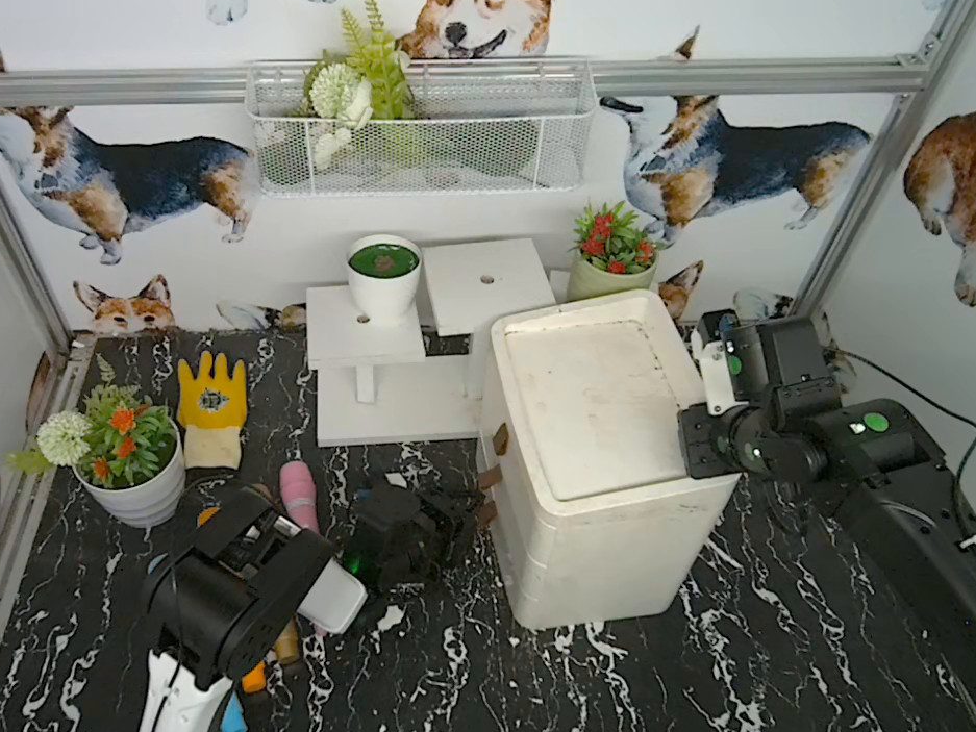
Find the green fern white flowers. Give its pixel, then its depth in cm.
(357, 101), 82.1 cm
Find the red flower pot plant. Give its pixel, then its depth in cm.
(616, 253), 94.7 cm
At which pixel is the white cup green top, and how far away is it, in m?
(384, 270), 0.982 m
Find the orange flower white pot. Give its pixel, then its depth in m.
(123, 453), 0.917 m
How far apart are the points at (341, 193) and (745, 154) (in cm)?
56.1
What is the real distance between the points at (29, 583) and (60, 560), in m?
0.04
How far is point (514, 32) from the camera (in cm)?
92.8
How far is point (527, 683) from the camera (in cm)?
88.7
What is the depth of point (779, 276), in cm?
121.7
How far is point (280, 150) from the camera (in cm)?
89.7
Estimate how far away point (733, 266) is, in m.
1.19
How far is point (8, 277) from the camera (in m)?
1.13
